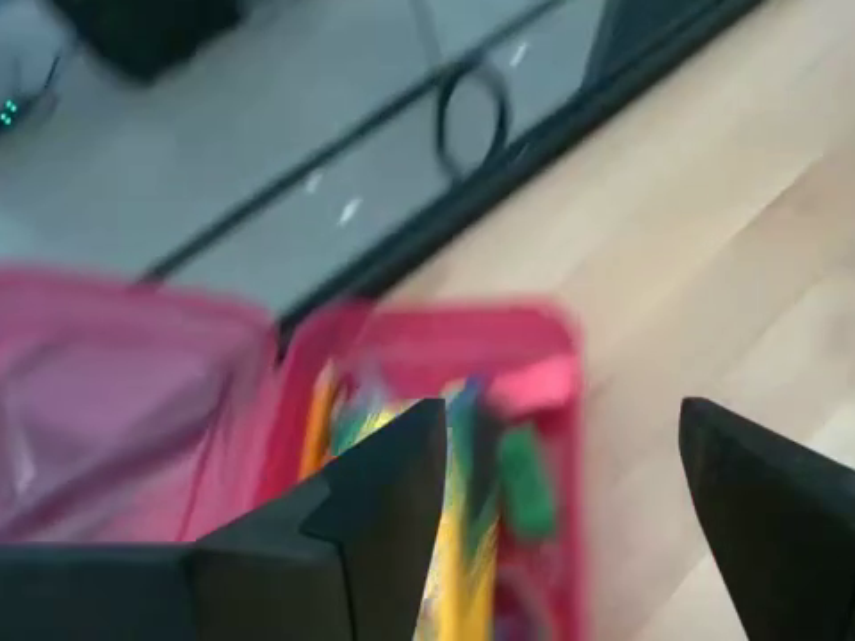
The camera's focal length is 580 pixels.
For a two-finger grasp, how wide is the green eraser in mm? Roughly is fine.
20 mm
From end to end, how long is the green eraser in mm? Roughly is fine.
44 mm
